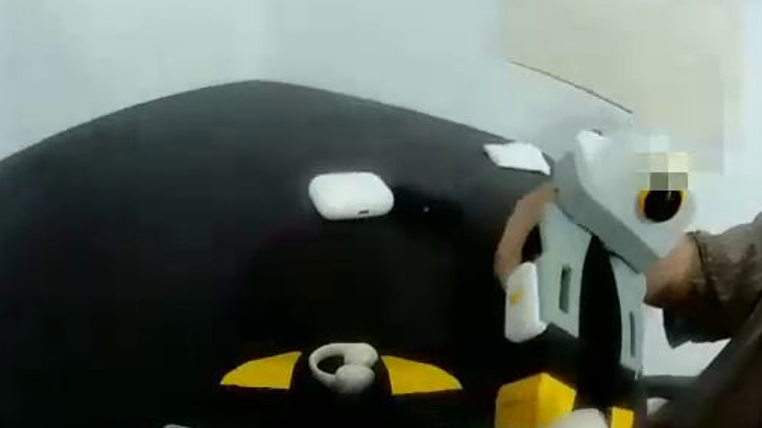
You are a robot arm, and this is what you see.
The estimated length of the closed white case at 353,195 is 5.9 centimeters.
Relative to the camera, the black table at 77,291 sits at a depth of 12.6 centimeters.
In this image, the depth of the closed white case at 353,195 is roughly 22.2 centimeters.
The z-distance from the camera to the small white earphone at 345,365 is 11.4 centimeters.
